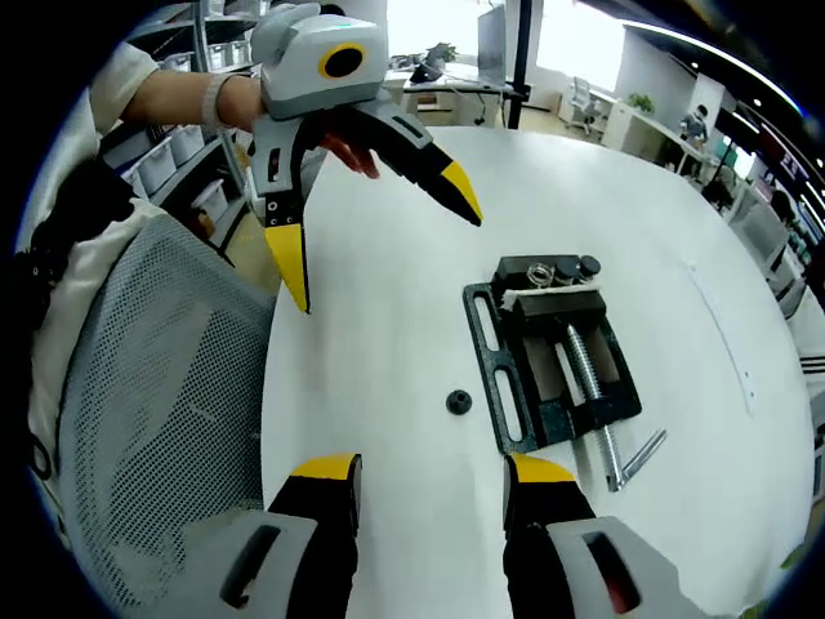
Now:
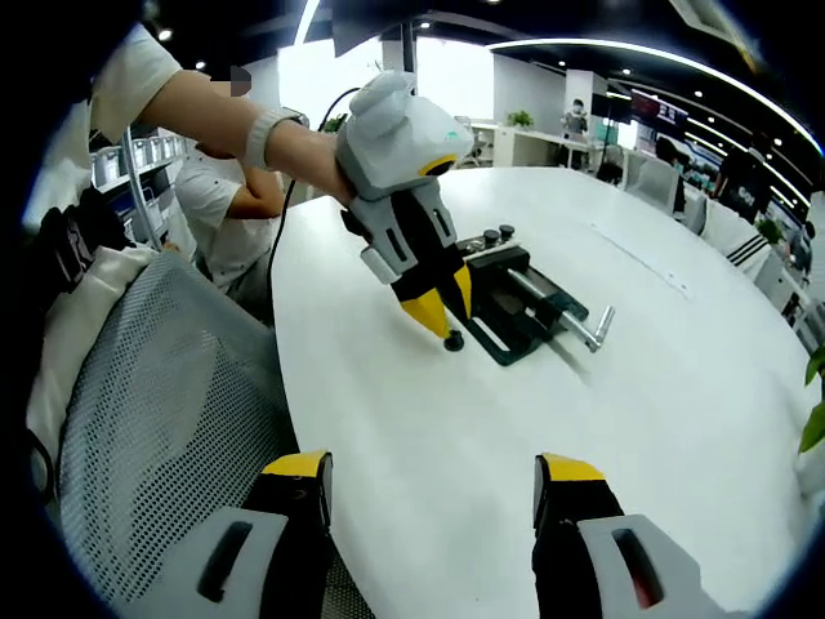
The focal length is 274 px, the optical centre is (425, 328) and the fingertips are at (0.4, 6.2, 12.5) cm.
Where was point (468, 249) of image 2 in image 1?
[528, 276]
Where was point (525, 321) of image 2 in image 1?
[552, 417]
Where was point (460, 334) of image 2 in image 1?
[468, 399]
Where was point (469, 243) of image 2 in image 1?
[533, 266]
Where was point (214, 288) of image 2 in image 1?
[207, 255]
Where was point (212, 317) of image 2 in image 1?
[201, 289]
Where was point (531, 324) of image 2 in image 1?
[558, 424]
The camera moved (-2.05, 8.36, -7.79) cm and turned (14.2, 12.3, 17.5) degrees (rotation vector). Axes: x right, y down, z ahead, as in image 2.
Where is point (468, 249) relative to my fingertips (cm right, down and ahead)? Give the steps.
Same point in image 1: (528, 276)
Lens distortion: small
Without the rotation = (528, 276) rotated by (-14.2, -12.3, -17.5) degrees = (455, 327)
Parallax in y = 327 - 249 = 78 px
Pixels from centre = 327 - 328 = -1 px
Depth = (focal length * move down - pixels from centre * move ahead) / parallax = (274 * 8.36 - (-1) * (-7.79)) / 78 = (2290.64 - 7.79) / 78 = 2282.85 / 78 = 29.3 cm
Right of the camera ~ 4.8 cm
Down from the camera ~ -8.7 cm
From the fingertips = (right, down, depth) - fingertips = (4.8, -8.7, 29.3) - (0.4, 6.2, 12.5) = (4.4, -14.9, 16.8) cm
Between the fingers? no
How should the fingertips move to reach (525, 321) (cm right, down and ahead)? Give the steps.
Same point in image 1: (552, 417)
Lens distortion: significant, but it mostly cancels in the depth
Without the rotation = (552, 417) rotated by (-14.2, -12.3, -17.5) degrees = (526, 451)
Parallax in y = 451 - 321 = 130 px
Pixels from centre = 451 - 328 = 123 px
Depth = (focal length * move down - pixels from centre * move ahead) / parallax = (274 * 8.36 - 123 * (-7.79)) / 130 = (2290.64 - (-958.17)) / 130 = 3248.81 / 130 = 25.0 cm
Right of the camera ~ 9.5 cm
Down from the camera ~ -0.6 cm
From the fingertips = (right, down, depth) - fingertips = (9.5, -0.6, 25.0) - (0.4, 6.2, 12.5) = (9.1, -6.8, 12.5) cm
Between the fingers? no
